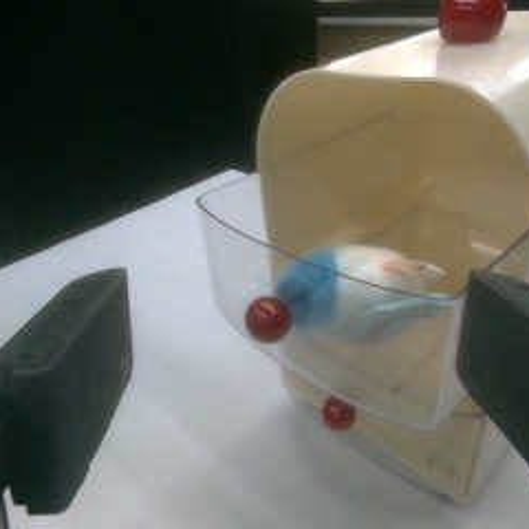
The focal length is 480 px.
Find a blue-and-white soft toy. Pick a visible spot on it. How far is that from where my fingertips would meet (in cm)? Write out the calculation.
Where the fingertips would meet: pixel (288, 292), depth ≈ 11.2 cm
Blue-and-white soft toy: pixel (349, 289), depth ≈ 15.2 cm
Ahead = object depth - fingertip depth = 15.2 - 11.2 = 4.0 cm
Right of the fingertips ≈ 2.3 cm
Down from the fingertips ≈ 0.2 cm
Straight-line distance = √(ahead² + right² + down²) = √(4.0² + 2.3² + 0.2²) = 4.6 cm
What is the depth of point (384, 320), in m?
0.151
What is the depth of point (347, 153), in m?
0.271
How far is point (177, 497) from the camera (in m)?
0.271
